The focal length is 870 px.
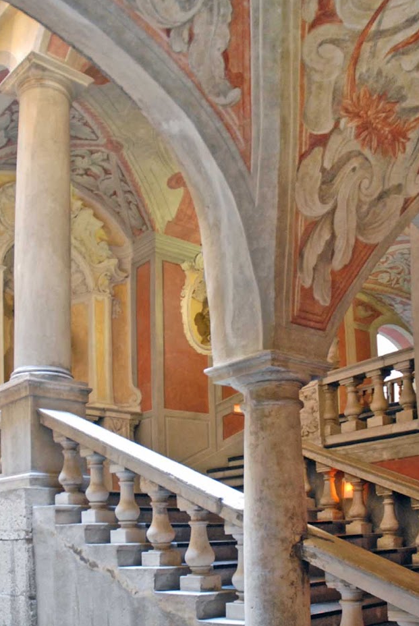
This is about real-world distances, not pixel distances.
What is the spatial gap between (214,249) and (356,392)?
418 centimetres

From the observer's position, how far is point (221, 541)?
5.72 metres

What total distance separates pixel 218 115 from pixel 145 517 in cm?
296

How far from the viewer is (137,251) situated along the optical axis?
10.8m

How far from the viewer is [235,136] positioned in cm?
412

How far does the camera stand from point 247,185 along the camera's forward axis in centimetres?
422

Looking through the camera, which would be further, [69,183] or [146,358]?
[146,358]

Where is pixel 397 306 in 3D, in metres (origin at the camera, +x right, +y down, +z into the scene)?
(3.34, -0.11, 15.50)

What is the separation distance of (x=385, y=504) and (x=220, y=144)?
3.47m

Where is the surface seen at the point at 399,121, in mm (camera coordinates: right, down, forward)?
(997, -1005, 4551)

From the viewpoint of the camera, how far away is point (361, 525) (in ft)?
21.5

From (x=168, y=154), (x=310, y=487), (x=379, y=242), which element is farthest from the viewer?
(x=168, y=154)

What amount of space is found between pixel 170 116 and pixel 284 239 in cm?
83

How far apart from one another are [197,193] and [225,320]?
25.5 inches

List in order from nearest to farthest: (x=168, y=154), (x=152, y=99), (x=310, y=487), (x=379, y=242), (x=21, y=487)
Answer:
1. (x=152, y=99)
2. (x=379, y=242)
3. (x=21, y=487)
4. (x=310, y=487)
5. (x=168, y=154)

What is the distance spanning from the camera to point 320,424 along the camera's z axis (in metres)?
8.54

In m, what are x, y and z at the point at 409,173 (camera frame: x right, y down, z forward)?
(1.10, -0.76, 4.77)

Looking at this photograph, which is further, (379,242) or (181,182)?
(181,182)

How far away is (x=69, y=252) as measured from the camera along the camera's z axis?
21.6 feet

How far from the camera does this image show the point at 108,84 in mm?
9048

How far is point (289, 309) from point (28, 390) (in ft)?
7.84

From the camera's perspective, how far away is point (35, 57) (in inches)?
267

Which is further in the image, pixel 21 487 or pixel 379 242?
pixel 21 487
